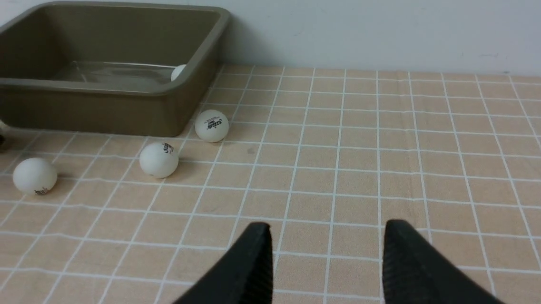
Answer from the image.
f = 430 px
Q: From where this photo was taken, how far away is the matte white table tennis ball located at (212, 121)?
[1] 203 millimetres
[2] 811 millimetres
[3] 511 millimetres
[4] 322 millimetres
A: 3
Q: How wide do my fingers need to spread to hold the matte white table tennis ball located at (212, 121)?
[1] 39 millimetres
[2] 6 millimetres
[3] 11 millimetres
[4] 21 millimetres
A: 1
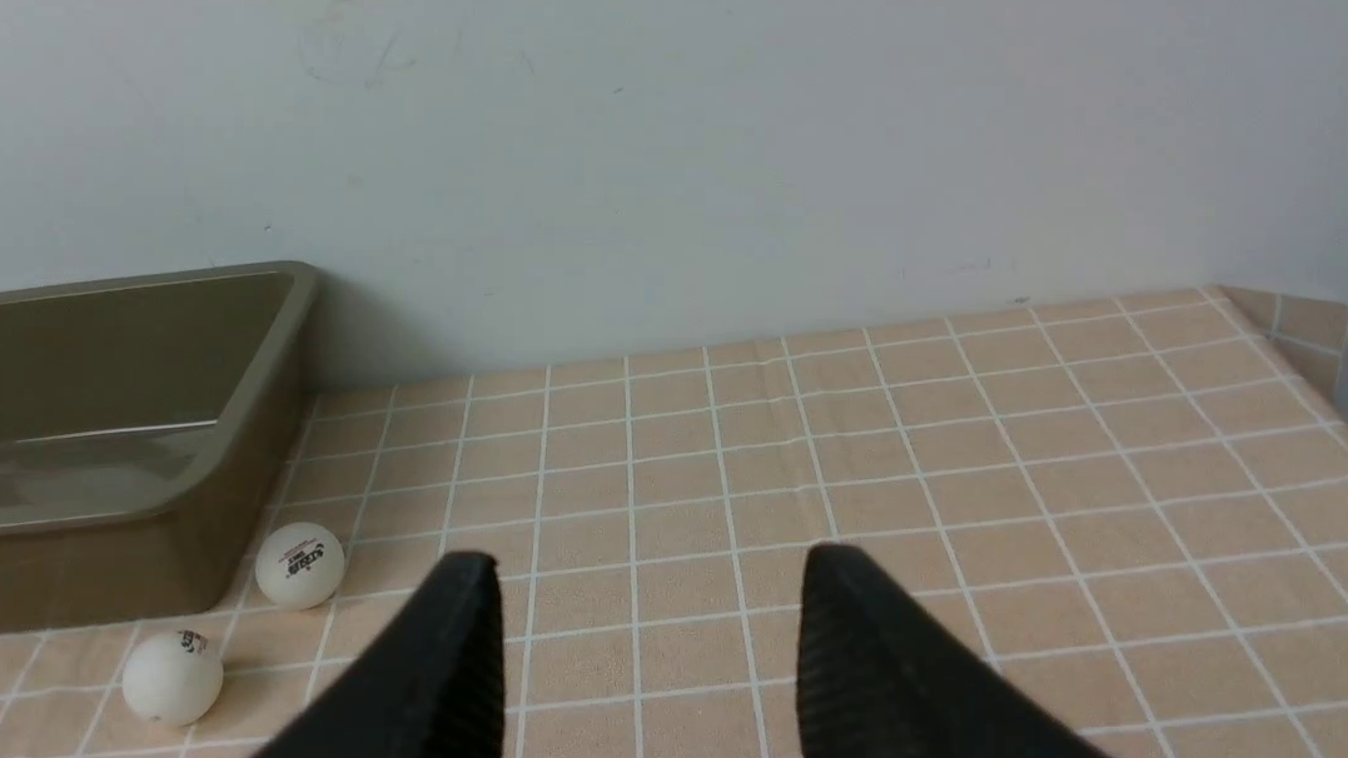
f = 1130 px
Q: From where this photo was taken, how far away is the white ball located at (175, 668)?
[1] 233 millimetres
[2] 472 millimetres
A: 2
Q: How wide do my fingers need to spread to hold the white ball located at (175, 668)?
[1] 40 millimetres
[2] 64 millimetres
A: 1
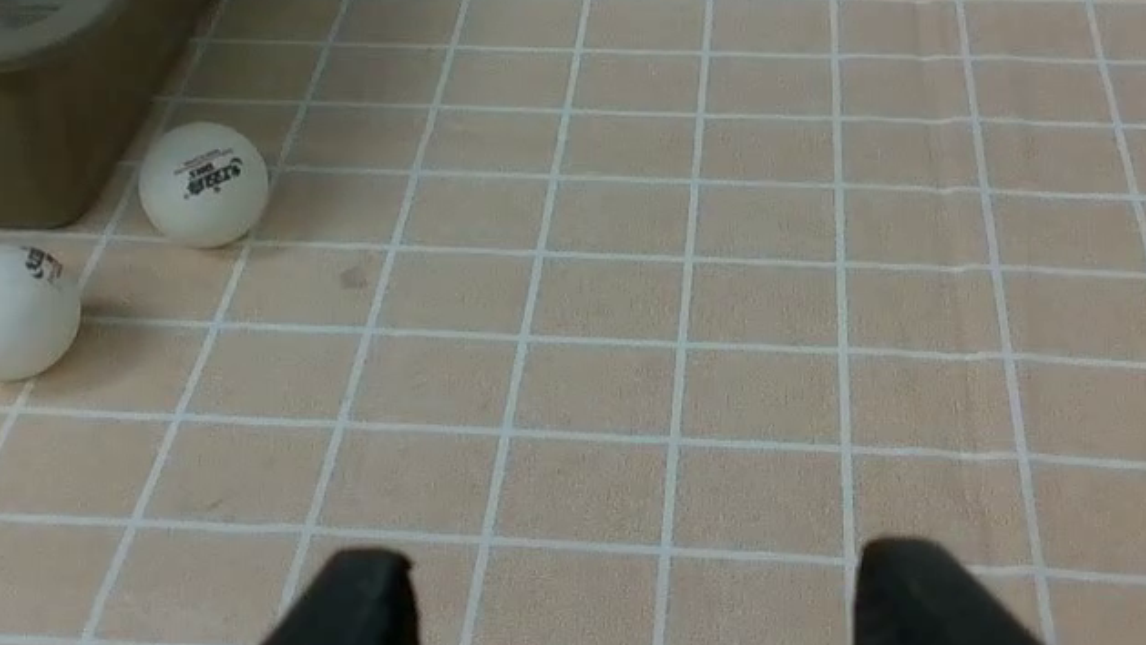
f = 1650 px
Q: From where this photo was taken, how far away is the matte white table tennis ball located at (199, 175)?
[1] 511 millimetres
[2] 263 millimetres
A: 1
